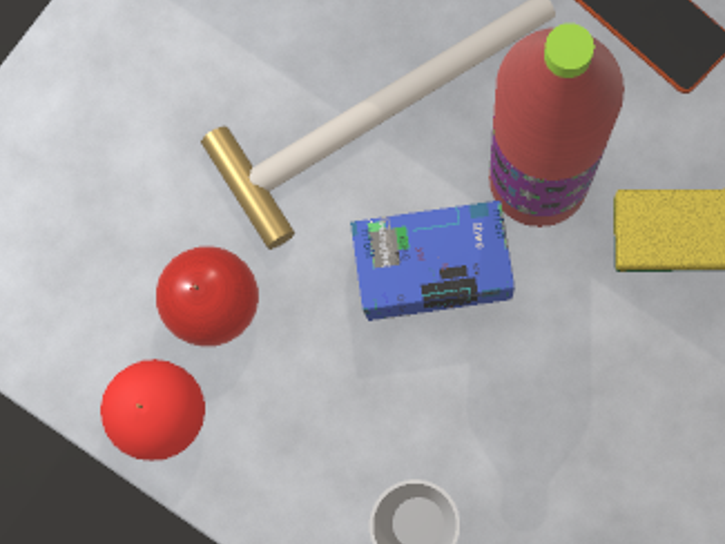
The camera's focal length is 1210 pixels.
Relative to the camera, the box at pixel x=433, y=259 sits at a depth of 98.5 centimeters.
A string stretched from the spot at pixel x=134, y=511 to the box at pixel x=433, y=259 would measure 98.6 centimeters.
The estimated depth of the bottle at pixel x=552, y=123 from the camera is 79.9 centimeters.
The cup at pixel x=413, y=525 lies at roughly 100.3 centimeters from the camera.
